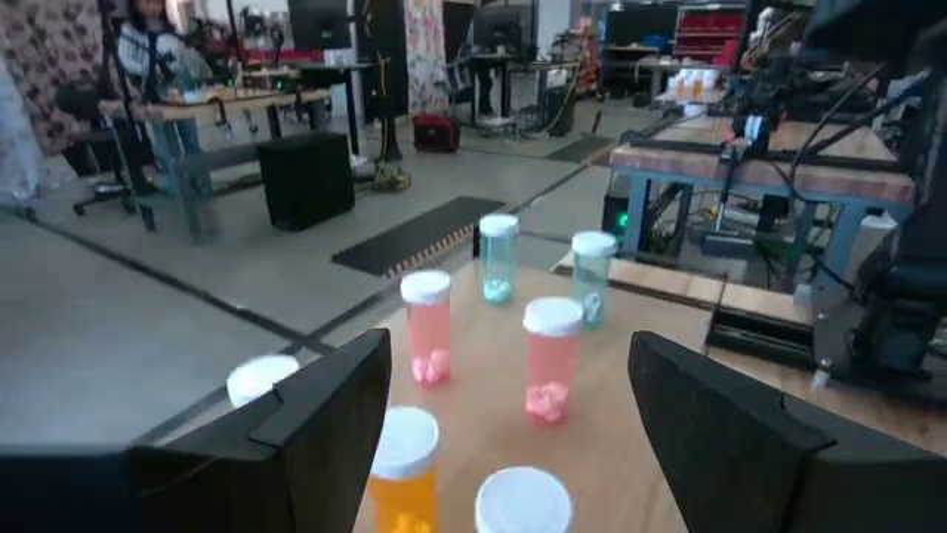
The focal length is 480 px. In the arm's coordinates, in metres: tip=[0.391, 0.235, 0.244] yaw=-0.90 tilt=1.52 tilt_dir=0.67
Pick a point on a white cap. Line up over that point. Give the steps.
White cap: at (521, 501)
Going straight down, the gripper lands at: (517, 514)
Offset right in the image ≈ 0.002 m
Offset up in the image ≈ 0.004 m
Image right, in the arm's axes = (cos(yaw), sin(yaw)) = (cos(-0.90), sin(-0.90)) = (0.622, -0.783)
Image up, in the arm's axes = (-sin(yaw), cos(yaw)) = (0.783, 0.622)
Move = offset right × image right + offset up × image up = 0.002 × (0.622, -0.783) + 0.004 × (0.783, 0.622) = (0.004, 0.001) m
Goal = tip + move = (0.391, 0.235) + (0.004, 0.001) = (0.395, 0.236) m
Distance to move = √(0.004² + 0.001²) = 0.004 m
Already lined up (within 0.02 m)? 0.004 < 0.02, so yes
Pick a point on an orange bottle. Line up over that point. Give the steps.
Orange bottle: at (401, 467)
Going straight down, the gripper lands at: (517, 514)
Offset right in the image ≈ -0.034 m
Offset up in the image ≈ 0.018 m
Image right, in the arm's axes = (cos(yaw), sin(yaw)) = (cos(-0.90), sin(-0.90)) = (0.622, -0.783)
Image up, in the arm's axes = (-sin(yaw), cos(yaw)) = (0.783, 0.622)
Move = offset right × image right + offset up × image up = -0.034 × (0.622, -0.783) + 0.018 × (0.783, 0.622) = (-0.007, 0.038) m
Goal = tip + move = (0.391, 0.235) + (-0.007, 0.038) = (0.384, 0.273) m
Distance to move = √((-0.007)² + 0.038²) = 0.039 m
Already lined up (within 0.02 m)? 0.039 ≥ 0.02, so no
